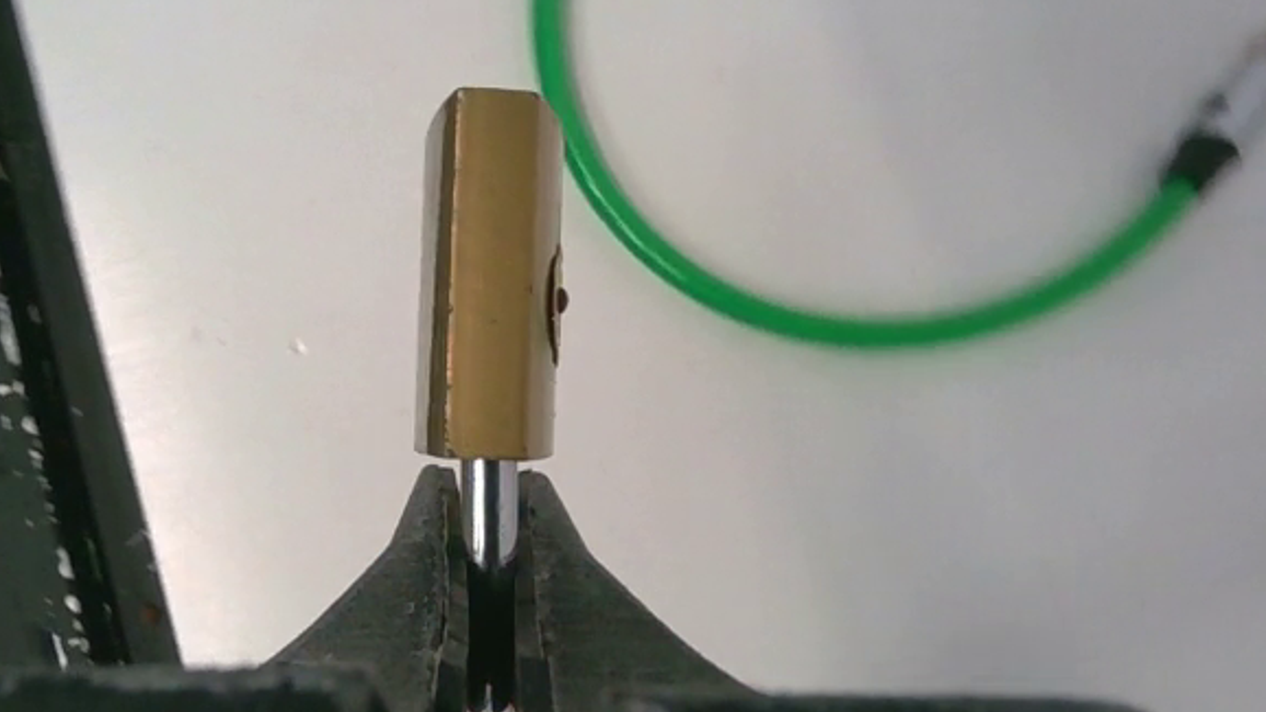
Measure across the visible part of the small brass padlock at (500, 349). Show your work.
Real size: about 1.5 cm
Opposite edges: (421, 347), (557, 351)
Size in pixels = sqrt((557 - 421)^2 + (351 - 347)^2) = 136 px
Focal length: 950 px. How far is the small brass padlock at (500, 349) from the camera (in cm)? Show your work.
Distance from the camera = focal length * real size / size in pixels = 950 * 1.5 / 136 = 10.5 cm
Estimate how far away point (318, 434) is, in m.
0.35
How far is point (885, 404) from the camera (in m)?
0.35
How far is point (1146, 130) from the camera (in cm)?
37.3
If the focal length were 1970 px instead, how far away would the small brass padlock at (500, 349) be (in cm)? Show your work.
Distance from the camera = focal length * real size / size in pixels = 1970 * 1.5 / 136 = 21.7 cm
